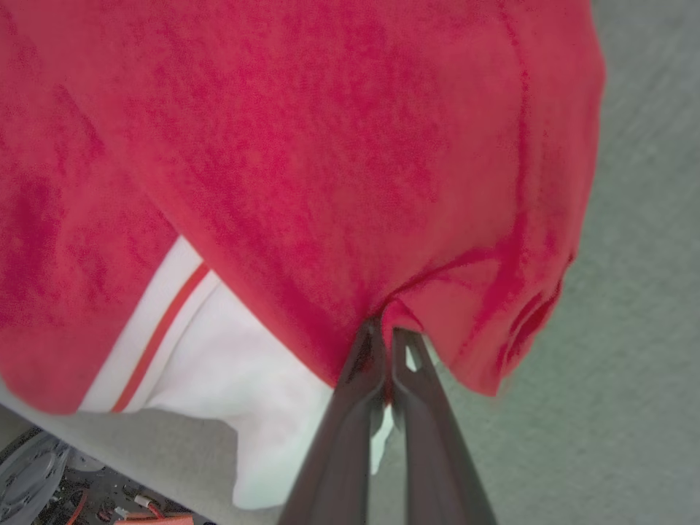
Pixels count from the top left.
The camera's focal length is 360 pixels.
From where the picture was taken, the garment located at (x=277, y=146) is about 11 centimetres away.
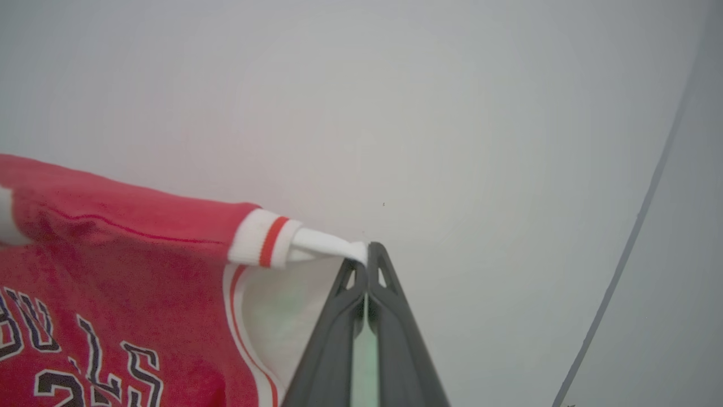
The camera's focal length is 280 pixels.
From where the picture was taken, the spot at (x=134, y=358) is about 20 centimetres away.
